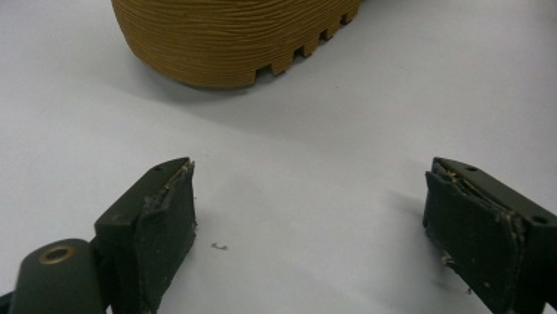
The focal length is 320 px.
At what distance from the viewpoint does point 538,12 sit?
167 millimetres

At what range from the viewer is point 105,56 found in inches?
6.01

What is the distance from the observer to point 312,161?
11.7 centimetres

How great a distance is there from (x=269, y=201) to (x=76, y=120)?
87 mm

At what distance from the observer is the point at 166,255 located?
0.235 ft

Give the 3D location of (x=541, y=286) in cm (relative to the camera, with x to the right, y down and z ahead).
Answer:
(5.0, 2.5, 6.0)

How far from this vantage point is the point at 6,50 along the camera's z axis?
6.17 inches

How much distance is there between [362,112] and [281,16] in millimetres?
48

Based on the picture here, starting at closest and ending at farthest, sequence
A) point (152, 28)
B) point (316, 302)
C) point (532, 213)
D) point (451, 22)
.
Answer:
point (532, 213)
point (316, 302)
point (152, 28)
point (451, 22)

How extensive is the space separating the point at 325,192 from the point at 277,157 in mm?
22

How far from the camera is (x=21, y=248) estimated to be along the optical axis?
101 mm

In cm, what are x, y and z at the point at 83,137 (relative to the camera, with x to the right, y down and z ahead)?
(-7.6, -0.7, 12.5)

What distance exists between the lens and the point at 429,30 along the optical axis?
0.16 metres

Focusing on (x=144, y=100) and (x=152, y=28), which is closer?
(x=152, y=28)

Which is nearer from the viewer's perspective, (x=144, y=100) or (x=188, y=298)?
(x=188, y=298)

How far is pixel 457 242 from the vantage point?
75 millimetres

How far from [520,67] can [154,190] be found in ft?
0.53

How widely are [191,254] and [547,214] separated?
0.09m

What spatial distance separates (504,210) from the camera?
0.06 metres

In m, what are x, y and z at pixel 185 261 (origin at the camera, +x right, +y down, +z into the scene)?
(-0.028, 0.032, 0.097)

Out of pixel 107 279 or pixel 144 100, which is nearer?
pixel 107 279

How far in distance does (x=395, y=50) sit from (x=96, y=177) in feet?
0.45

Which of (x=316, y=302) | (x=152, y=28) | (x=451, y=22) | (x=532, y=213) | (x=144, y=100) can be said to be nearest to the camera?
(x=532, y=213)
